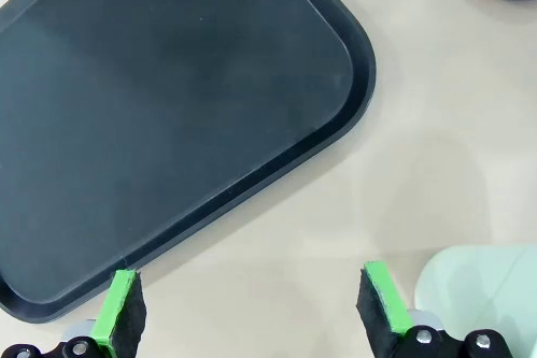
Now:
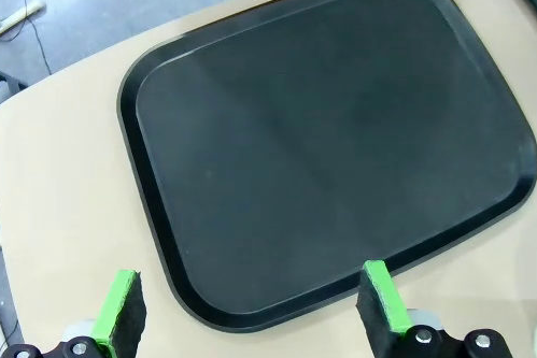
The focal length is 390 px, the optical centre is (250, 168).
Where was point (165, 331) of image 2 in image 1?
[0, 327]
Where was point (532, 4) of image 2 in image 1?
out of view
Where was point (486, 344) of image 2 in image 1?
on the gripper
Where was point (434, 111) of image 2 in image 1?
[216, 33]
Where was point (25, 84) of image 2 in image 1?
out of view
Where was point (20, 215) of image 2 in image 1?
out of view
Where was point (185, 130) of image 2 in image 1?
out of view
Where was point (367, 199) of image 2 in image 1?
[141, 159]
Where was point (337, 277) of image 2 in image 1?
[123, 254]
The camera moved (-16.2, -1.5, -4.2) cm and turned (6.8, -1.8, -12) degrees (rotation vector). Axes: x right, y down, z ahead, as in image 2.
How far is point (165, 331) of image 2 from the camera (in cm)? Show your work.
Match in image 1: (0, 327)
Lens distortion: too large to triangulate
Estimated depth: about 29.9 cm
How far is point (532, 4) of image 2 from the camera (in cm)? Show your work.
Match in image 1: out of view, so can't triangulate
Estimated depth: about 34.2 cm
